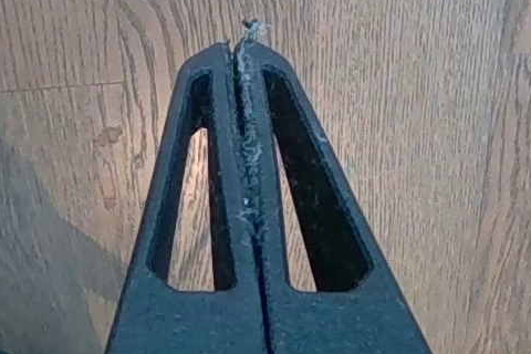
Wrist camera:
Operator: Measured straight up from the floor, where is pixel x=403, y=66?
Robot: Its height is 0cm.
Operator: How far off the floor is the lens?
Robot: The camera is at 44cm.
